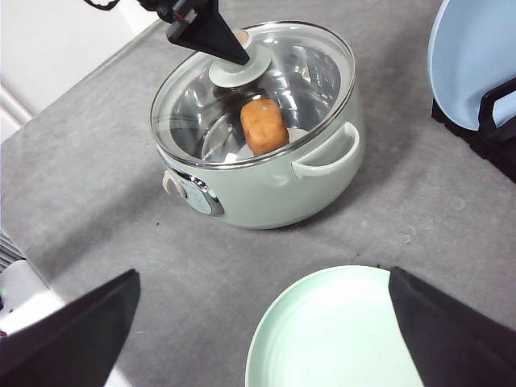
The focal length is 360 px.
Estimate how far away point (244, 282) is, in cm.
42.3
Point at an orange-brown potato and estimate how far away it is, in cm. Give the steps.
Location: (266, 131)
Endpoints: (244, 131), (281, 119)
Apparent size = √((281 - 244)² + (131 - 119)²) = 39 px
Actual size ≈ 4.8 cm
Depth = focal length · actual size / apparent size = 360 · 4.8 / 39 = 44.3 cm
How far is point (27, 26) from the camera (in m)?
1.253
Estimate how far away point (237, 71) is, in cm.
37.8
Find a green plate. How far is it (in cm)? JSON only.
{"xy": [328, 334], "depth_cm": 35.8}
